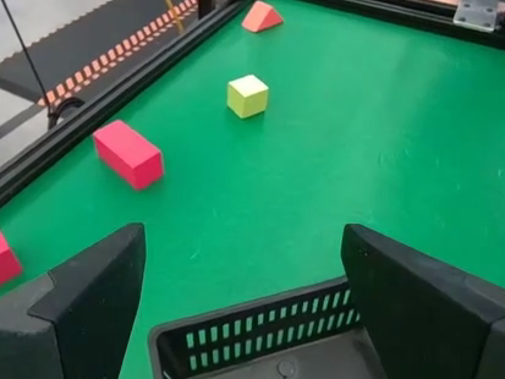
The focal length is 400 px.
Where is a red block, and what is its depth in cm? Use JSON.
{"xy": [127, 153], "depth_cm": 34.0}
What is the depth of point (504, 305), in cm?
6.2
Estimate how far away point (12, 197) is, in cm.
34.1
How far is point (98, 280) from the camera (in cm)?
7.4
